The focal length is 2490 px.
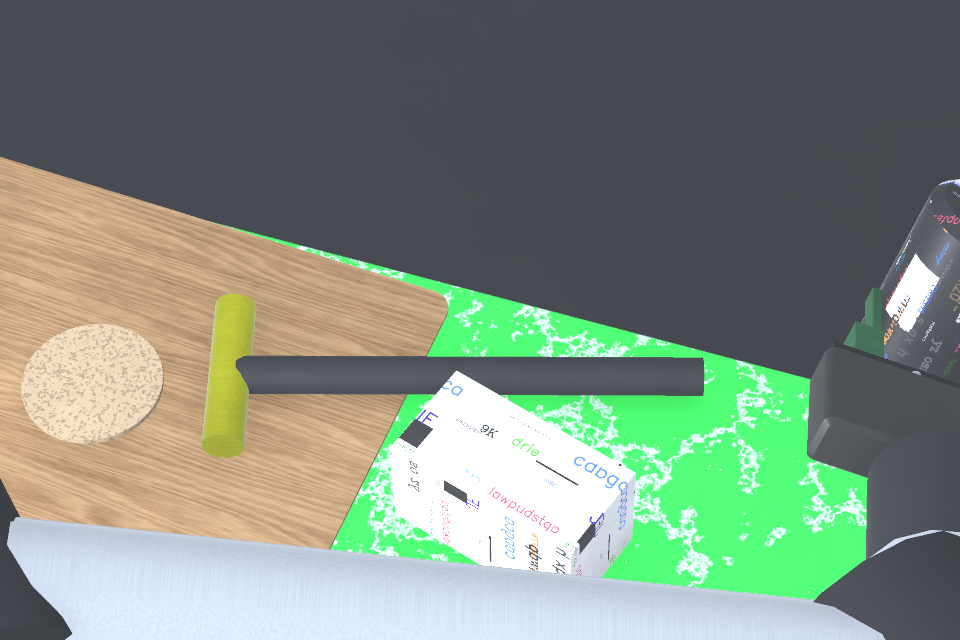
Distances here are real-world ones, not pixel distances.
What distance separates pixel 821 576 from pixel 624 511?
13.1 cm

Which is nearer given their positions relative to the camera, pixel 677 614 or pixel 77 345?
pixel 677 614

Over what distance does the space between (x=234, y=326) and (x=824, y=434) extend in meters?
0.521

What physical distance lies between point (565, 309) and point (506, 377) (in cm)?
65.9

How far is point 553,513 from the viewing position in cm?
146.2

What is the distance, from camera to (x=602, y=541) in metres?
1.487

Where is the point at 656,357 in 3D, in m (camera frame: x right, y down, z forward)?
(0.113, 0.024, 1.590)

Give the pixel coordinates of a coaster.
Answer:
[92,383]

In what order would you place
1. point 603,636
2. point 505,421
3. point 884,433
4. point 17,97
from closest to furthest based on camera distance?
point 603,636, point 884,433, point 505,421, point 17,97

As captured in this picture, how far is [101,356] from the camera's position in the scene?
1.620 m

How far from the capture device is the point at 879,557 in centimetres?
107.8

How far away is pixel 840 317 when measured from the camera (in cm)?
211.3

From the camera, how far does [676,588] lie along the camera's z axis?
1.073m

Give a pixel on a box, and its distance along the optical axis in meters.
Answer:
(510, 485), 1.474 meters

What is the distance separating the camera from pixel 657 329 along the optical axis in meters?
2.214

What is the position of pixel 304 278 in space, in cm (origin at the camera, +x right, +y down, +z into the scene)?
(-11.7, -2.8, 166.0)

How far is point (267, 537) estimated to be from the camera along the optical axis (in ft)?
5.056

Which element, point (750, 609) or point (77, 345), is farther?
point (77, 345)

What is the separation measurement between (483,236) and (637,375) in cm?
62.8
